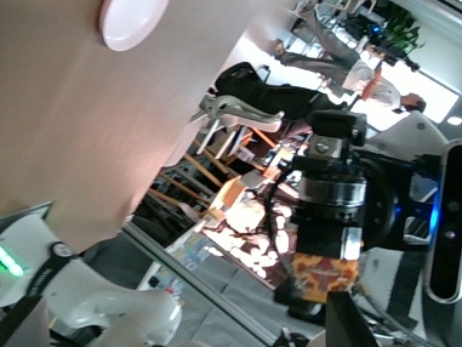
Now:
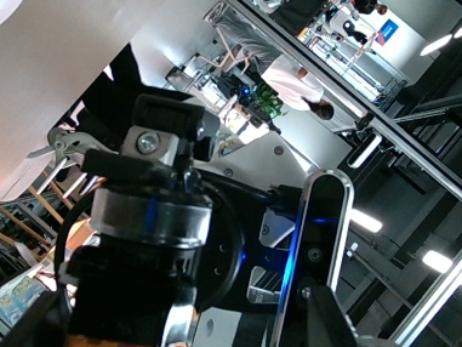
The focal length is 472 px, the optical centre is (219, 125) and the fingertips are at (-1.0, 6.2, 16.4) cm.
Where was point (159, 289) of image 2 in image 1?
[339, 229]
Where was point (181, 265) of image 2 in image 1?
[350, 216]
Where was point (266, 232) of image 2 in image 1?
[416, 190]
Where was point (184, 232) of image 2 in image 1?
[351, 198]
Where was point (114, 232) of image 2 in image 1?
[312, 200]
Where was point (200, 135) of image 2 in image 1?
[355, 134]
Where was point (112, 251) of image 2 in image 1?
[312, 210]
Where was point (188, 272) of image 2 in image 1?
[355, 219]
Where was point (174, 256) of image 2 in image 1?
[345, 211]
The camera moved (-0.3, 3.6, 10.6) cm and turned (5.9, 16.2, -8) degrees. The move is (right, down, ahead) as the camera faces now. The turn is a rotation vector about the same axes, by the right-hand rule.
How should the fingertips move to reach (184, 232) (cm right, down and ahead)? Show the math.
Match in image 1: (351, 198)
Lens distortion: small
With the camera's turn undone = (351, 198) rotated by (-5.9, -16.2, 8) degrees = (201, 254)
Disparity in y = 254 - 232 = 22 px
Pixels from centre = 254 - 125 = 129 px
Depth = (focal length · move down - pixels from centre · move ahead) / disparity = (472 · 3.6 - 129 · 10.6) / 22 = (1699.2 - 1367.4) / 22 = 331.8 / 22 = 15.1 cm
Right of the camera = (x - centre x) · depth / focal length = (184 - 219) · 15.1 / 472 = -1.1 cm
Down from the camera = (y - centre y) · depth / focal length = (232 - 125) · 15.1 / 472 = 3.4 cm
From the fingertips = (right, down, depth) - fingertips = (-1.1, 3.4, 15.1) - (-1.0, 6.2, 16.4) = (-0.1, -2.8, -1.3) cm
Between the fingers? no
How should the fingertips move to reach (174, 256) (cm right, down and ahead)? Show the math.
Match in image 1: (345, 211)
Lens distortion: small, but there's too little parallax to triangulate reliably
Estimated depth ≈ 15.6 cm
Right of the camera = (x - centre x) · depth / focal length = (174 - 219) · 15.6 / 472 = -1.5 cm
Down from the camera = (y - centre y) · depth / focal length = (256 - 125) · 15.6 / 472 = 4.3 cm
From the fingertips = (right, down, depth) - fingertips = (-1.5, 4.3, 15.6) - (-1.0, 6.2, 16.4) = (-0.5, -1.9, -0.8) cm
Between the fingers? no
